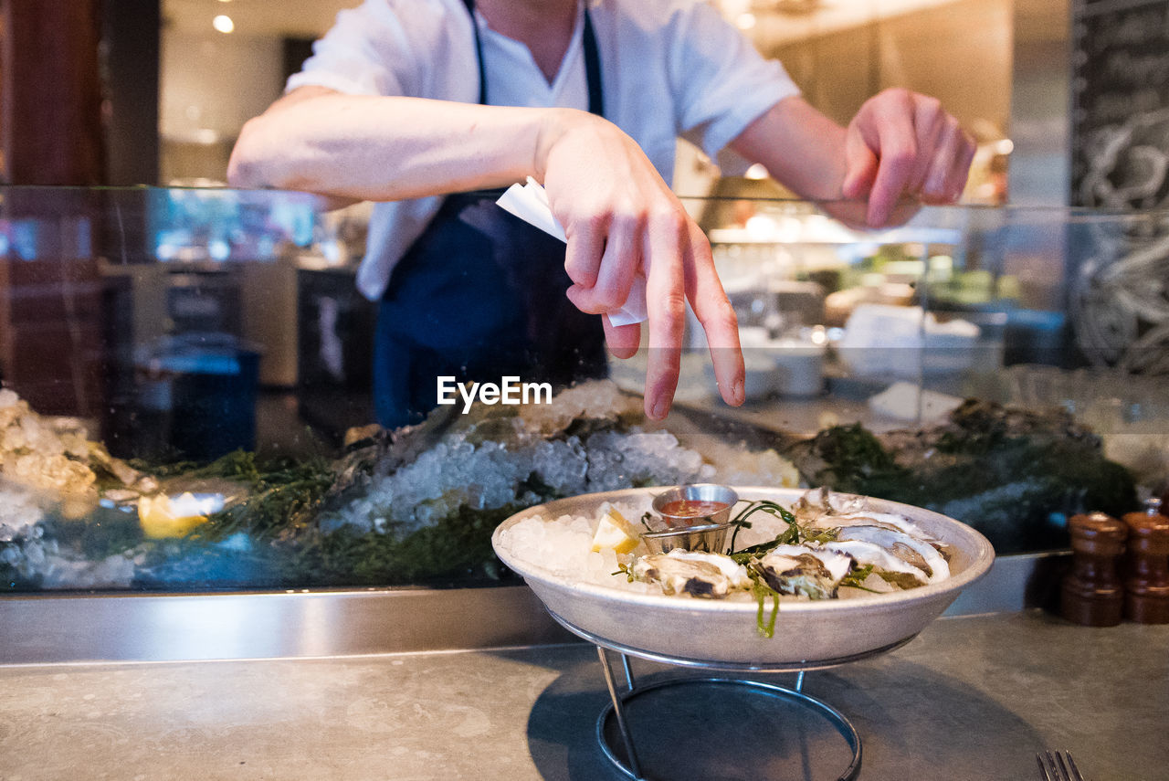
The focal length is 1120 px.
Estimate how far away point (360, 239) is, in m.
0.95
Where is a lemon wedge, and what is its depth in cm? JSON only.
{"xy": [170, 516], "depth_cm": 89.8}
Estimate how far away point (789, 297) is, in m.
1.05
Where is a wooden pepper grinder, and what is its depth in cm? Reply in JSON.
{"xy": [1094, 571], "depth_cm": 100.9}
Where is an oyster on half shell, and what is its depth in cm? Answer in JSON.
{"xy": [692, 573], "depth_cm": 68.6}
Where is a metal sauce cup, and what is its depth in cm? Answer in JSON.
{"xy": [692, 525], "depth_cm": 77.5}
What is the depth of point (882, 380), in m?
1.04
